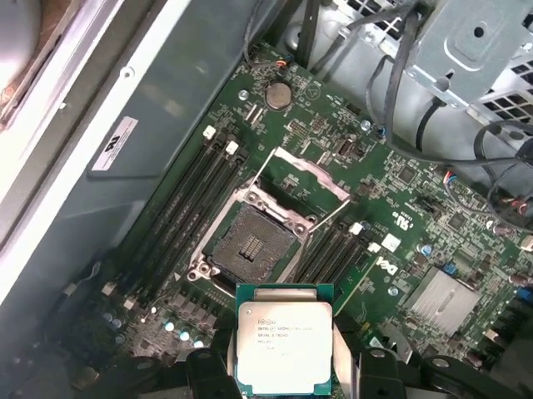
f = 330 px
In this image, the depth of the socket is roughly 274 mm.
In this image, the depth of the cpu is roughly 144 mm.
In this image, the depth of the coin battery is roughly 260 mm.
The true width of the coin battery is 20 mm.
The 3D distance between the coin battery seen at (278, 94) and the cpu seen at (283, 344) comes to 188 mm.
